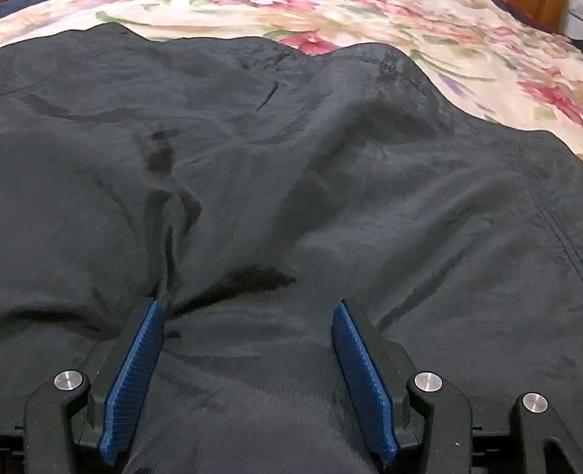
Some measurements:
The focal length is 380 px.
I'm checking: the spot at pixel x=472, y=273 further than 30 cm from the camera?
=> no
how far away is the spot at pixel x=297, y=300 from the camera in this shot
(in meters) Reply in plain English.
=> The distance from the camera to the spot at pixel x=297, y=300 is 0.125 m.
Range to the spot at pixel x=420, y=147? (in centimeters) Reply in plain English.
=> The camera sees the spot at pixel x=420, y=147 at a depth of 20.3 cm.
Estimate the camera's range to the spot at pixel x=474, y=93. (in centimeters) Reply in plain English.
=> The estimated depth of the spot at pixel x=474, y=93 from the camera is 40.1 cm.
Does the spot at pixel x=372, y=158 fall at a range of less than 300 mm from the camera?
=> yes
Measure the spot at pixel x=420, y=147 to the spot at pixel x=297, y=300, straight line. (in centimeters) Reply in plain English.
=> A straight line from the spot at pixel x=420, y=147 to the spot at pixel x=297, y=300 would be 12.7 cm long.
